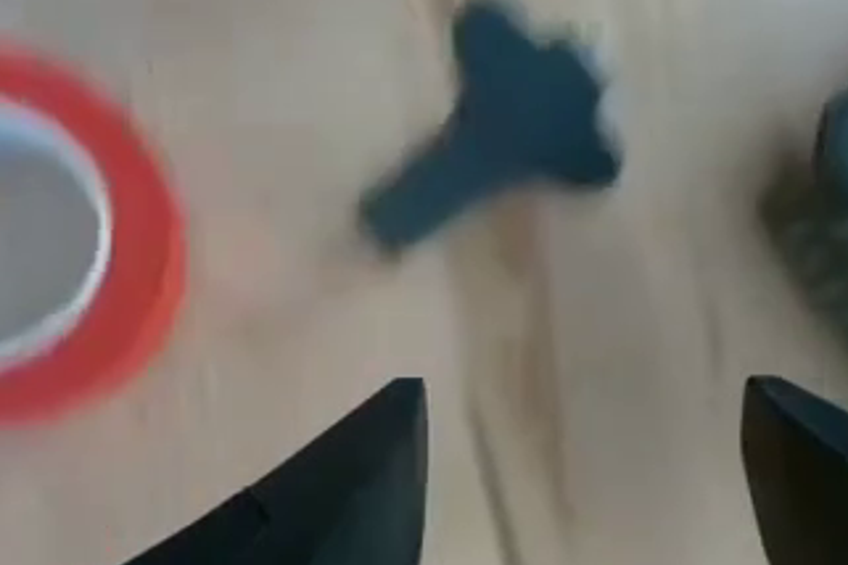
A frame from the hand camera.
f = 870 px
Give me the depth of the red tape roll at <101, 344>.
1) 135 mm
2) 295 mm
1)
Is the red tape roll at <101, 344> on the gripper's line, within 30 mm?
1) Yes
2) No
2)
